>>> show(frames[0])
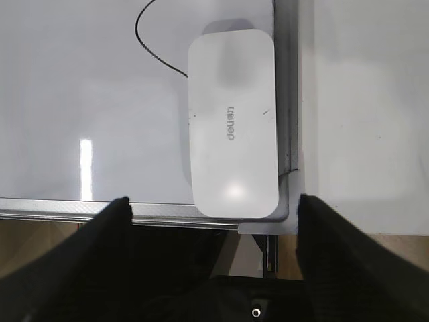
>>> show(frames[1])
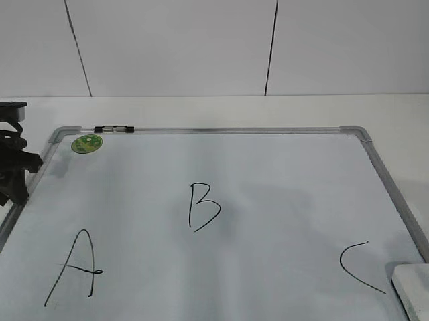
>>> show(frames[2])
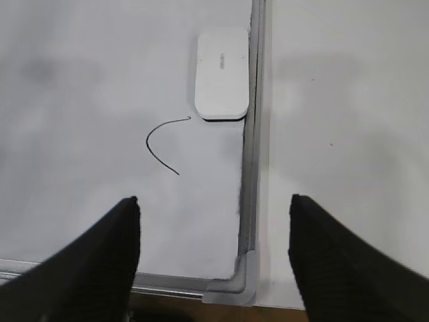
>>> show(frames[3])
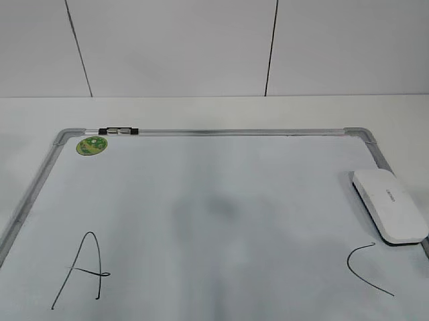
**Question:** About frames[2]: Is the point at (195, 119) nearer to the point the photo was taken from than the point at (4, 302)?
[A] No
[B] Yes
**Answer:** A

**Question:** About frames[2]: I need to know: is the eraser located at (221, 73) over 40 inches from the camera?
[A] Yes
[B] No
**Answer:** B

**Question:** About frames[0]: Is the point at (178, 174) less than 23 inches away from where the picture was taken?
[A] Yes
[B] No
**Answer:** A

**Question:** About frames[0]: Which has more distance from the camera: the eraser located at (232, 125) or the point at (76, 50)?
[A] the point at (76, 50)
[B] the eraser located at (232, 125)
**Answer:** A

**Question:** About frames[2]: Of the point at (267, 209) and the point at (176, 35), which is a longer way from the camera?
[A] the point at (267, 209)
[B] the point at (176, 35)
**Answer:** B

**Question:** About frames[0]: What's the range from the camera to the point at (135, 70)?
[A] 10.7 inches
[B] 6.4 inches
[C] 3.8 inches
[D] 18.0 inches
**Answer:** A

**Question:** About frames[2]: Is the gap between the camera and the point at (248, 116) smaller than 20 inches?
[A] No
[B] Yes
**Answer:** B

